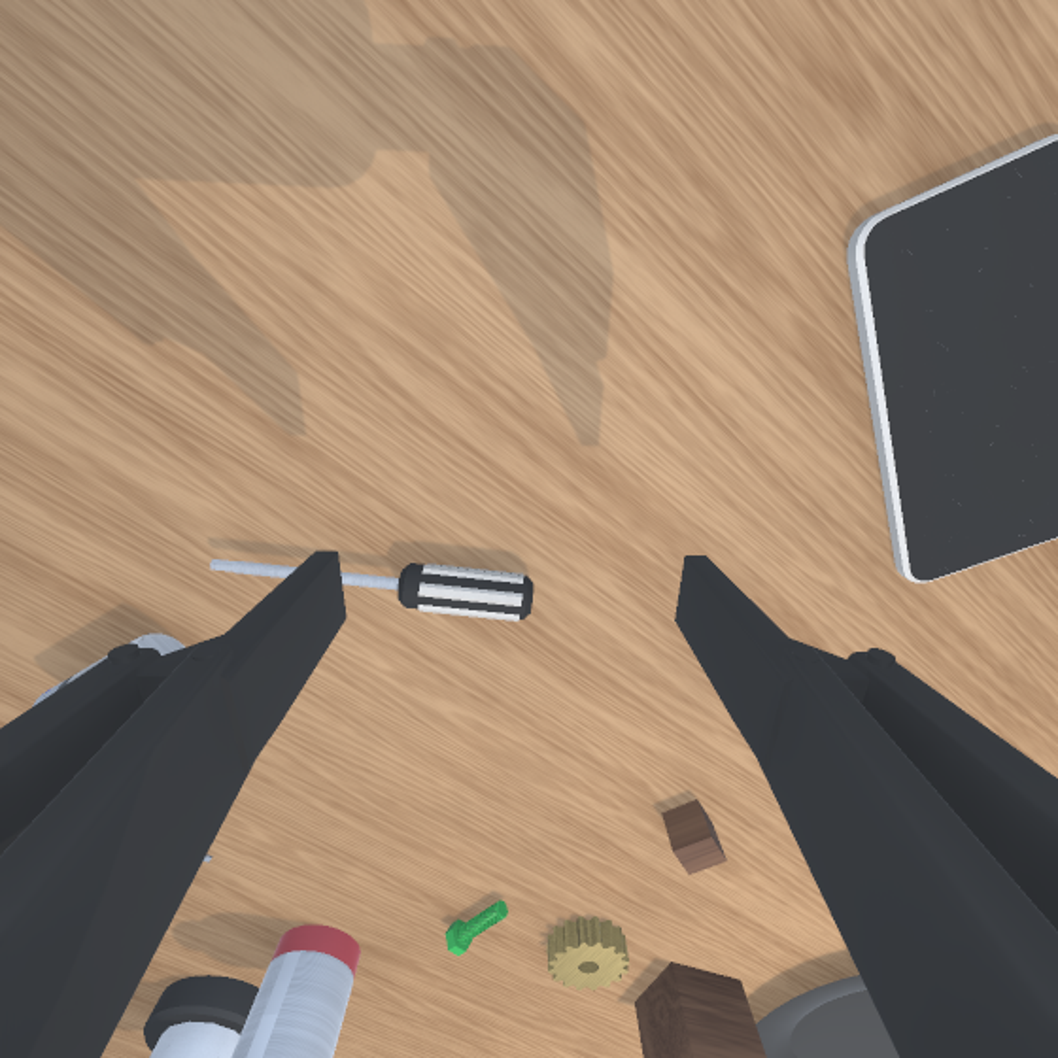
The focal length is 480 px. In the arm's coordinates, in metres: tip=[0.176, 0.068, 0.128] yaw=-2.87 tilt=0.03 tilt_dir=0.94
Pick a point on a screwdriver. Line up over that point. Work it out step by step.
Screwdriver: at (431, 588)
Where the gripper would land: (517, 510)
Gap right in the image ≈ -0.036 m
Gap up in the image ≈ -0.028 m
Image right, in the arm's axes = (cos(yaw), sin(yaw)) = (cos(-2.87), sin(-2.87)) = (-0.963, -0.268)
Image up, in the arm's axes = (-sin(yaw), cos(yaw)) = (0.268, -0.963)
Move = gap right * image right + gap up * image up = -0.036 * (-0.963, -0.268) + (-0.028) * (0.268, -0.963) = (0.027, 0.037) m
Goal = tip + move = (0.176, 0.068) + (0.027, 0.037) = (0.203, 0.105) m
Length of the move = sqrt(0.027^2 + 0.037^2) = 0.046 m
Lined up before moving (within 0.02 m)? 0.046 >= 0.02, so no
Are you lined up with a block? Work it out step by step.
Block: at (694, 837)
Where the gripper would land: (517, 510)
Gap right in the image ≈ 0.101 m
Gap up in the image ≈ -0.184 m
Image right, in the arm's axes = (cos(yaw), sin(yaw)) = (cos(-2.87), sin(-2.87)) = (-0.963, -0.268)
Image up, in the arm's axes = (-sin(yaw), cos(yaw)) = (0.268, -0.963)
Move = gap right * image right + gap up * image up = 0.101 * (-0.963, -0.268) + (-0.184) * (0.268, -0.963) = (-0.147, 0.150) m
Goal = tip + move = (0.176, 0.068) + (-0.147, 0.150) = (0.029, 0.218) m
Length of the move = sqrt((-0.147)^2 + 0.150^2) = 0.210 m
Lined up (within 0.02 m)? 0.210 >= 0.02, so no
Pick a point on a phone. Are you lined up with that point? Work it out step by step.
Phone: at (964, 361)
Where the gripper would land: (517, 510)
Gap right in the image ≈ 0.172 m
Gap up in the image ≈ 0.067 m
Image right, in the arm's axes = (cos(yaw), sin(yaw)) = (cos(-2.87), sin(-2.87)) = (-0.963, -0.268)
Image up, in the arm's axes = (-sin(yaw), cos(yaw)) = (0.268, -0.963)
Move = gap right * image right + gap up * image up = 0.172 * (-0.963, -0.268) + 0.067 * (0.268, -0.963) = (-0.148, -0.111) m
Goal = tip + move = (0.176, 0.068) + (-0.148, -0.111) = (0.028, -0.043) m
Length of the move = sqrt((-0.148)^2 + (-0.111)^2) = 0.185 m
Lined up (within 0.02 m)? 0.185 >= 0.02, so no
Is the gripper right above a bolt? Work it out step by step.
Bolt: at (473, 926)
Where the gripper would land: (517, 510)
Gap right in the image ≈ -0.025 m
Gap up in the image ≈ -0.285 m
Image right, in the arm's axes = (cos(yaw), sin(yaw)) = (cos(-2.87), sin(-2.87)) = (-0.963, -0.268)
Image up, in the arm's axes = (-sin(yaw), cos(yaw)) = (0.268, -0.963)
Move = gap right * image right + gap up * image up = -0.025 * (-0.963, -0.268) + (-0.285) * (0.268, -0.963) = (-0.052, 0.281) m
Goal = tip + move = (0.176, 0.068) + (-0.052, 0.281) = (0.124, 0.349) m
Length of the move = sqrt((-0.052)^2 + 0.281^2) = 0.286 m
Lined up (within 0.02 m)? 0.286 >= 0.02, so no
